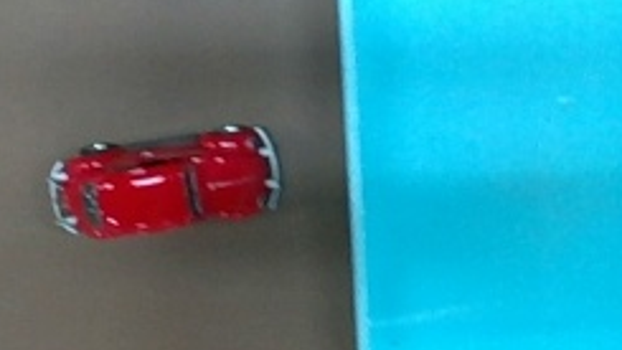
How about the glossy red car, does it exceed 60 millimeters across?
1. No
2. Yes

1

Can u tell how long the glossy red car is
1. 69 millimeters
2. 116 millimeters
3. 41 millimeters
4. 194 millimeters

2

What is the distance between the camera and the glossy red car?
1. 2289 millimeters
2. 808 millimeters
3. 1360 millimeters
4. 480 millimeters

4

